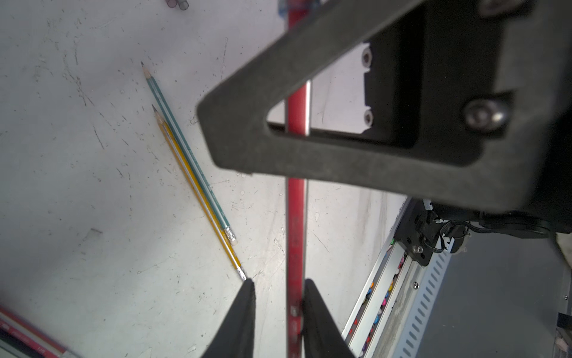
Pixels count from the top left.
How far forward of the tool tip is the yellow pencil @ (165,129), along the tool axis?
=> About 12.9 centimetres
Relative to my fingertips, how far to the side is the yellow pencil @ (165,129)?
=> Left by 11.1 centimetres
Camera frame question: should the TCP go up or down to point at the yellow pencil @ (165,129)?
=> Up
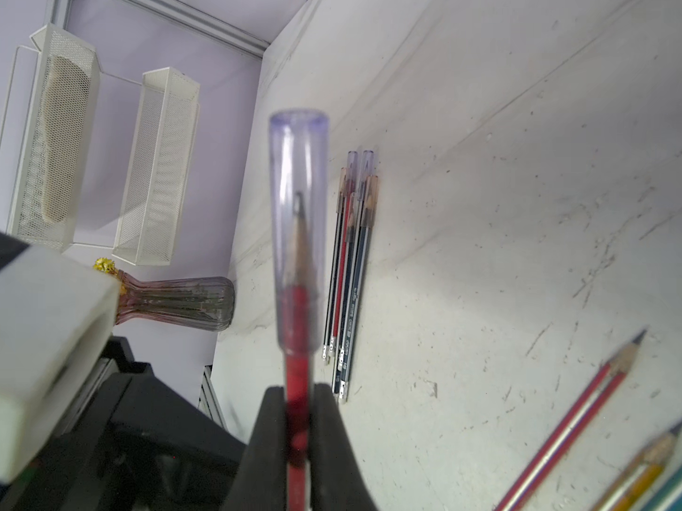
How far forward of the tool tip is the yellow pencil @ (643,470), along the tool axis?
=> About 1.0 centimetres
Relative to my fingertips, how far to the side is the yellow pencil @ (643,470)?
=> Right by 13.8 centimetres
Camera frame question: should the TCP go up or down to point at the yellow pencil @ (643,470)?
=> Down
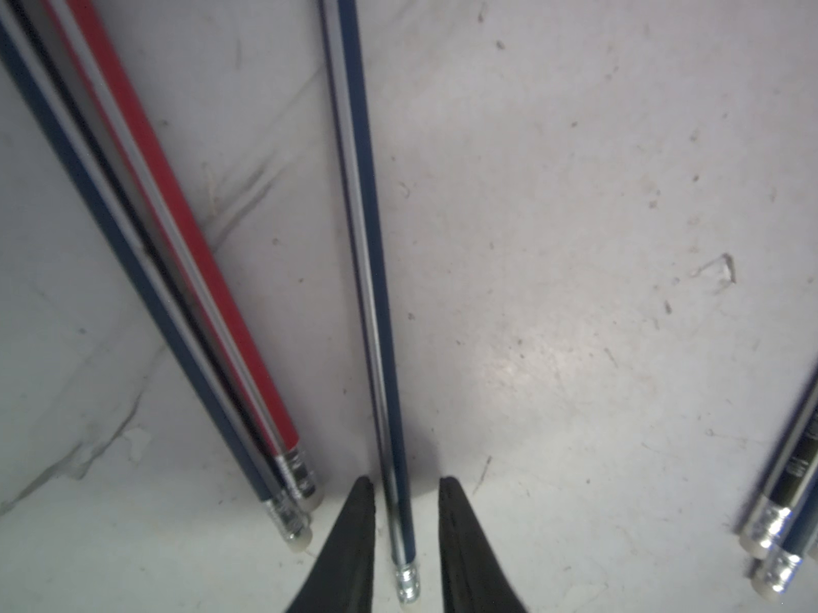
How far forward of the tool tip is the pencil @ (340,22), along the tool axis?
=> About 2.1 centimetres
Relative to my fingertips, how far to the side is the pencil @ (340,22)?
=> Left by 1.4 centimetres
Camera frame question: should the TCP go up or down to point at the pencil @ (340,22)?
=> Up
